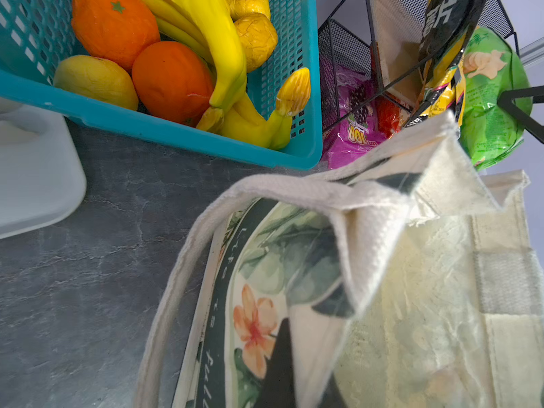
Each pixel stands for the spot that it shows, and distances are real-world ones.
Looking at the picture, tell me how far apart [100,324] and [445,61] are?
37.7 centimetres

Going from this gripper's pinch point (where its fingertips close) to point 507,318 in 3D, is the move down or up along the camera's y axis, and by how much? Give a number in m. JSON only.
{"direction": "down", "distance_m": 0.030}

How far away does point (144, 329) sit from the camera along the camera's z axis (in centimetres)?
23.7

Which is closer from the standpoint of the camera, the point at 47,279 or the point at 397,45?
the point at 47,279

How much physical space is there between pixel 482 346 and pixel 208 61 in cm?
35.3

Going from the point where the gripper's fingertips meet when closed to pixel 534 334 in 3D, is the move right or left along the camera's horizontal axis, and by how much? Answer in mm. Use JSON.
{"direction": "right", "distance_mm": 179}

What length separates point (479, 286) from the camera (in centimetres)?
16.5

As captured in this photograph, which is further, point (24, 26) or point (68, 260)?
point (68, 260)

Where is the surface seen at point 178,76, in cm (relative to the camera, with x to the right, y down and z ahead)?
(-8.8, -11.4, 22.6)

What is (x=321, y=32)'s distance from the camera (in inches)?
13.63

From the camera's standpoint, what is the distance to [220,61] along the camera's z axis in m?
0.224

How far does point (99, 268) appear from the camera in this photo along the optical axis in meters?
0.229

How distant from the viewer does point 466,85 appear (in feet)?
0.896

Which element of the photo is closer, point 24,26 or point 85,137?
point 24,26

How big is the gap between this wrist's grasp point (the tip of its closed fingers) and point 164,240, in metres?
0.205

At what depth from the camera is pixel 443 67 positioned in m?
0.186

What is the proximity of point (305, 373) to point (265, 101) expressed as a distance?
333mm

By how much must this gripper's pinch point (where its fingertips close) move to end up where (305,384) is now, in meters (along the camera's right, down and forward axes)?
(0.000, -0.006, -0.035)

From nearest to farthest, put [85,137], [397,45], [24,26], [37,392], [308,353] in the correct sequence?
[308,353], [24,26], [37,392], [85,137], [397,45]

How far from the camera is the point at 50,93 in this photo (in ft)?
0.482

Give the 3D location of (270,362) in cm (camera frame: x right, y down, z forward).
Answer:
(0.0, 4.5, 7.0)

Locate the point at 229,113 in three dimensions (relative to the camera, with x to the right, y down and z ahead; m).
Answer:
(-0.046, -0.096, 0.263)

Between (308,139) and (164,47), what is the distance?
0.540 feet

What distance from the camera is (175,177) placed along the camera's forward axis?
276mm

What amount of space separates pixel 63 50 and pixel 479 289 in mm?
396

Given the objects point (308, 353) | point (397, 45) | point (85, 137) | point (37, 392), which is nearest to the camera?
point (308, 353)

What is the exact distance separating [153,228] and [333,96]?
0.289m
